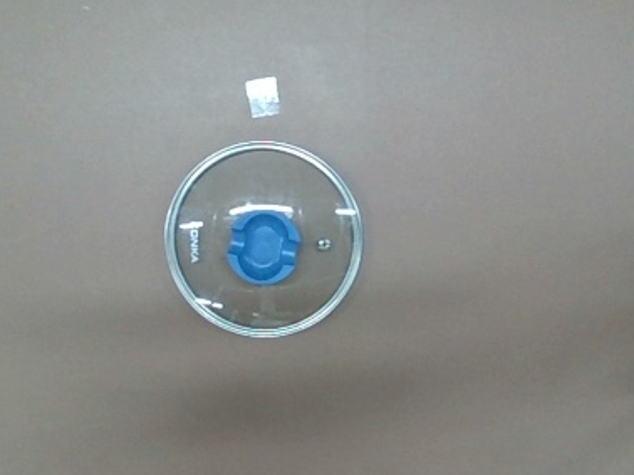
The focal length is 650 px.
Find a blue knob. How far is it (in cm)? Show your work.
Position in the image: (262, 255)
Endpoints: (258, 284), (269, 211)
Size in pixels = √((269 - 258)² + (284 - 211)²) = 74 px
True size ≈ 6.0 cm
Distance = focal length × true size / size in pixels = 650 × 6.0 / 74 = 52.7 cm
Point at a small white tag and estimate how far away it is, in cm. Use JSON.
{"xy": [262, 89], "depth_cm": 54.7}
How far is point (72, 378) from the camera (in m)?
0.591
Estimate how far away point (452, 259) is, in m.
0.583
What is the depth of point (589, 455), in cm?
62.8
